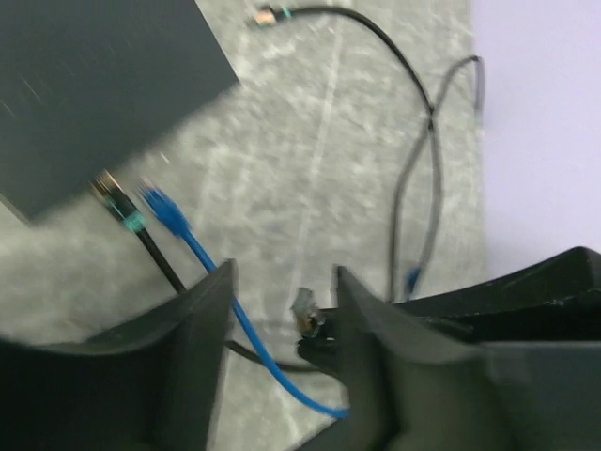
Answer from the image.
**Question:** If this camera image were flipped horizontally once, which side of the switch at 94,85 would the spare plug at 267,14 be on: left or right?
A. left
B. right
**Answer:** A

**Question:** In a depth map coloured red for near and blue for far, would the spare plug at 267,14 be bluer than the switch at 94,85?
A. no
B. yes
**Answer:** B

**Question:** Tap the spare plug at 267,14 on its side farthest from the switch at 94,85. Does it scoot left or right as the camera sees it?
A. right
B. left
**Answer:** B

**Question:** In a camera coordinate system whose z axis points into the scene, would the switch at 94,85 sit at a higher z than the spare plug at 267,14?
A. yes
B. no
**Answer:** B

